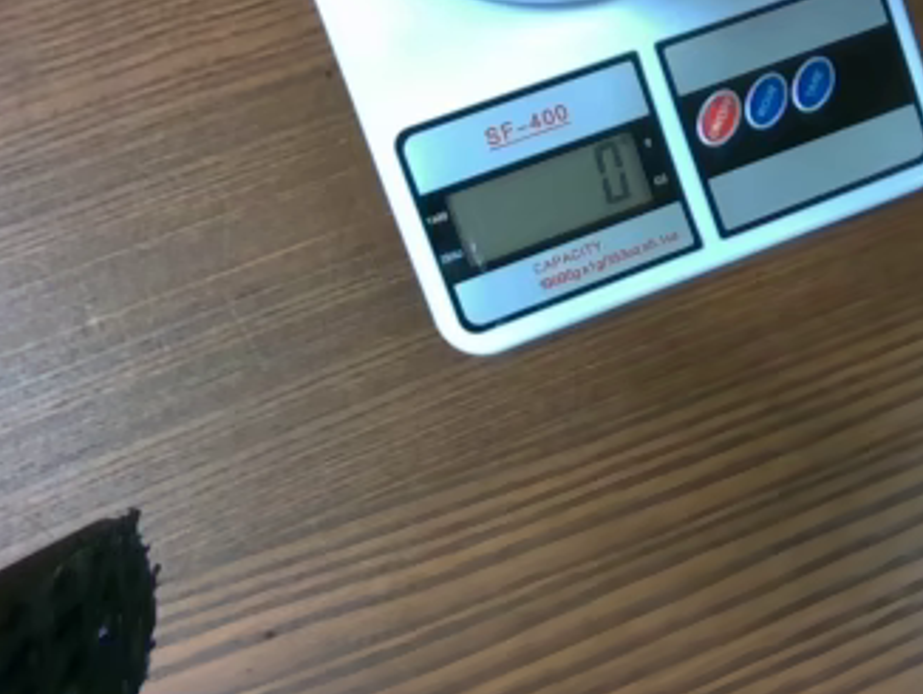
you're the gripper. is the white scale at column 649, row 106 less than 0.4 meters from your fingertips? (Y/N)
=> Y
